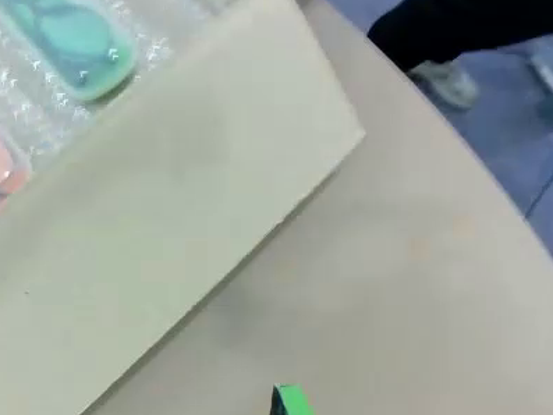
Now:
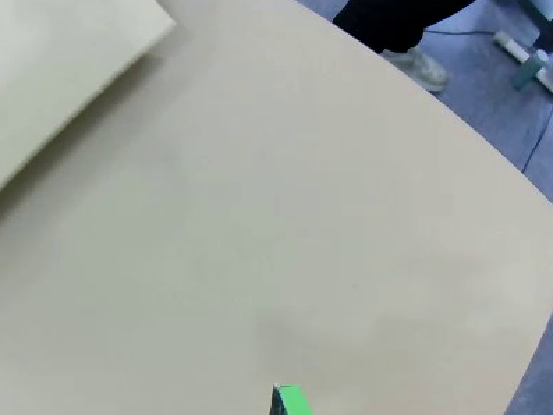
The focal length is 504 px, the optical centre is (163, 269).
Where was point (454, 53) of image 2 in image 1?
[488, 71]
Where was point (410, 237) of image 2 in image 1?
[460, 362]
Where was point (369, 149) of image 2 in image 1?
[440, 263]
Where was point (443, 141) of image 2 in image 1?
[511, 257]
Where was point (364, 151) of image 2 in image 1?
[435, 264]
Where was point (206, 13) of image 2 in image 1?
hidden
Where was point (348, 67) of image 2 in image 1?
[435, 160]
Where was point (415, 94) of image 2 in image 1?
[495, 199]
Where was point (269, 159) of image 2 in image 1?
[338, 266]
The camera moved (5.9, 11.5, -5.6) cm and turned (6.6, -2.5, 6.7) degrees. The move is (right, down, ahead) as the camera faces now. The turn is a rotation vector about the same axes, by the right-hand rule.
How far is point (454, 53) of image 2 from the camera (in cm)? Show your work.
Same point in image 1: (488, 71)
Lens distortion: too large to triangulate
Depth by eye ≈ 143.6 cm
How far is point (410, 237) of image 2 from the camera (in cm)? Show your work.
Same point in image 1: (460, 362)
Lens distortion: too large to triangulate
Depth by eye ≈ 39.6 cm
